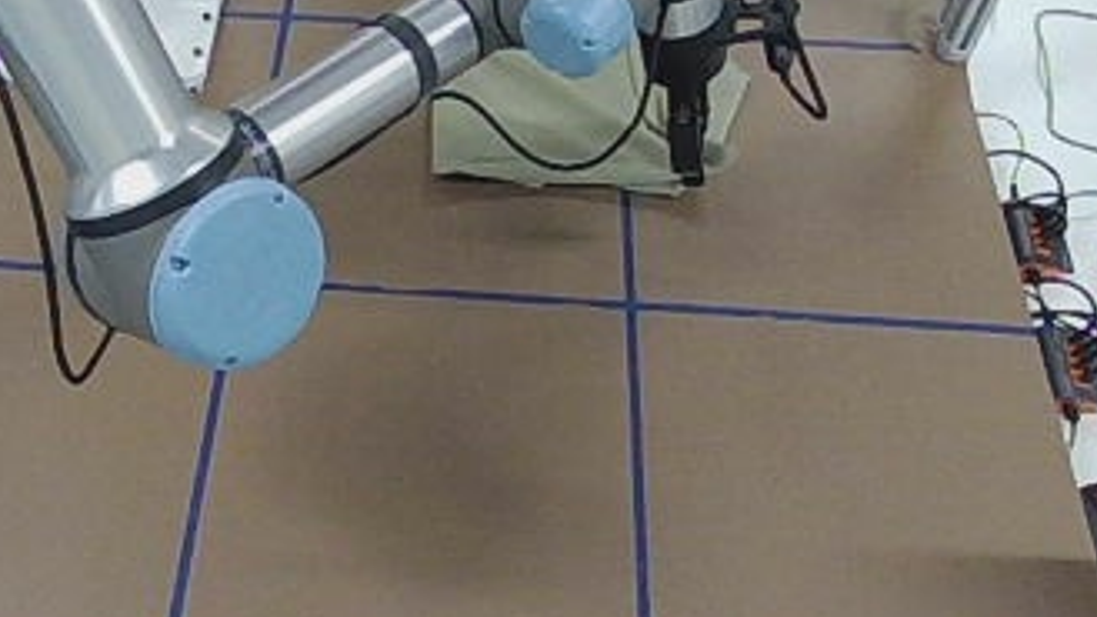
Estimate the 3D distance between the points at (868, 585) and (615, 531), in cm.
22.0
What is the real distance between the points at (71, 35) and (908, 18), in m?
1.144
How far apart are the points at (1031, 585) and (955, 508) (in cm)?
8.7
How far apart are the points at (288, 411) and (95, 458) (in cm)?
18.2
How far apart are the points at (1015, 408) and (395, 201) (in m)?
0.639
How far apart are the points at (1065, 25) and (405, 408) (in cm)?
110.2
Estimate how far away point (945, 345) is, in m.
1.205
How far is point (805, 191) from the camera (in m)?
1.317
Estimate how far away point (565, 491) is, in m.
1.116
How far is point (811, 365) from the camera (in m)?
1.193
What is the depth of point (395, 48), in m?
0.965
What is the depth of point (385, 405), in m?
1.162
